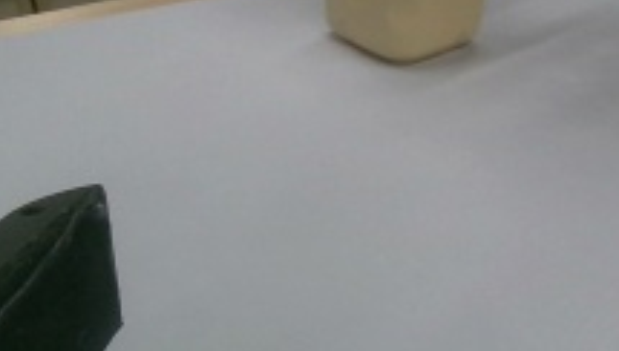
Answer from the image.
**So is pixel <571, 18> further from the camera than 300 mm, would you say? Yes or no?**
Yes.

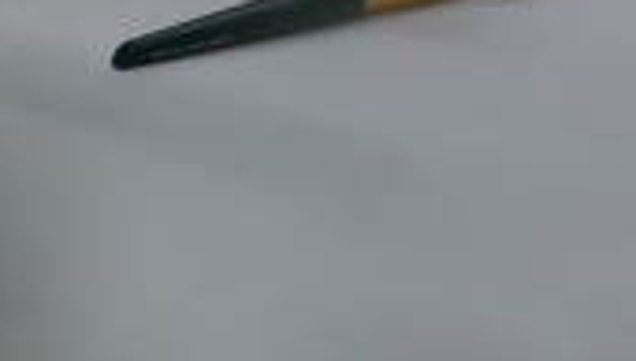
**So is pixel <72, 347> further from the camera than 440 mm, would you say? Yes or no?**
No.

